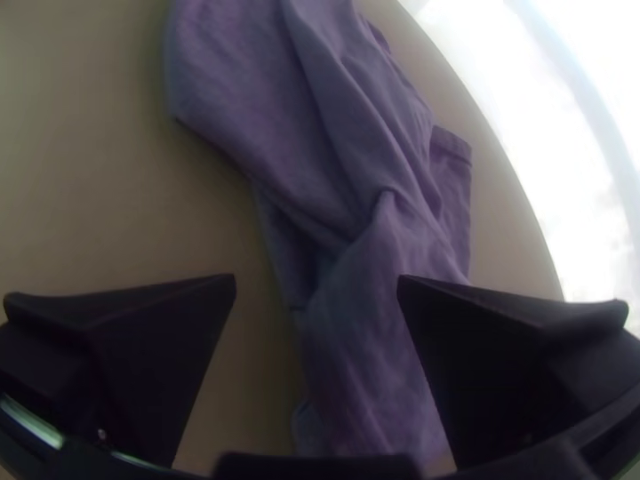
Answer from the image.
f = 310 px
> How far into the scene is the spot at [403, 127], counting from the camera?
20 cm.
> How far into the scene is the spot at [348, 368], counting from the camera?
12 cm.
> How far into the scene is the shirt located at [336, 152], counting from the camera?
17 cm.
> How far into the scene is the spot at [301, 134], counting from the camera?
17 cm.
> How far into the scene is the spot at [366, 59], counting from the camera?
21 cm.
> How far into the scene is the spot at [451, 92], counting from the camera?
33 cm.
